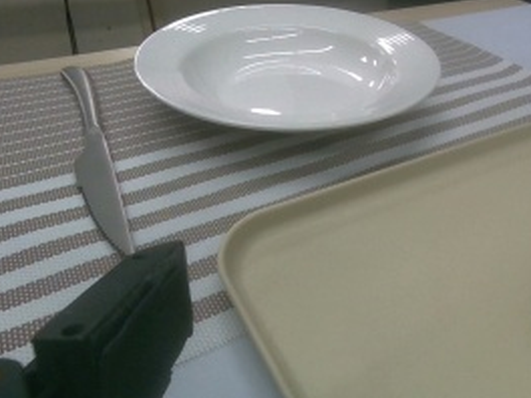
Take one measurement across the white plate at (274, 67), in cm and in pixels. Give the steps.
Actual size ≈ 20.3 cm
Opposite edges: (135, 67), (439, 67)
Apparent size = 439 - 135 = 304 px
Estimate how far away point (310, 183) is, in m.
0.255
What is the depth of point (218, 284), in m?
0.199
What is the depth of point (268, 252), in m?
0.210
